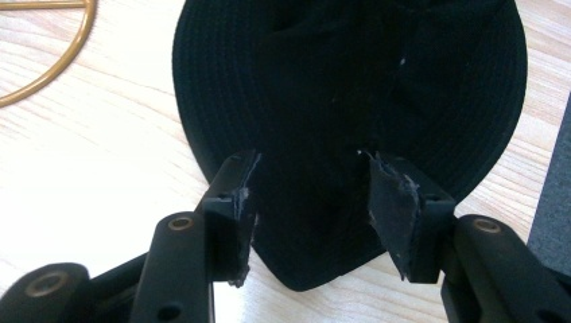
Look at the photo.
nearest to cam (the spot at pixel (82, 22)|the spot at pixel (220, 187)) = The spot at pixel (220, 187).
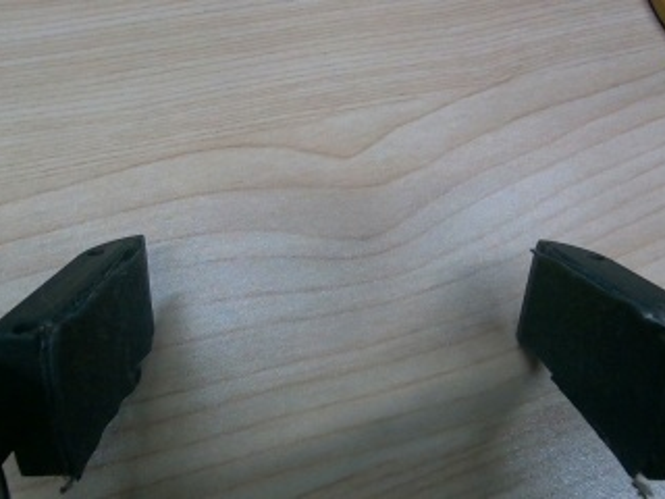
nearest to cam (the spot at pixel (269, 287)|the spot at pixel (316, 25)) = The spot at pixel (269, 287).
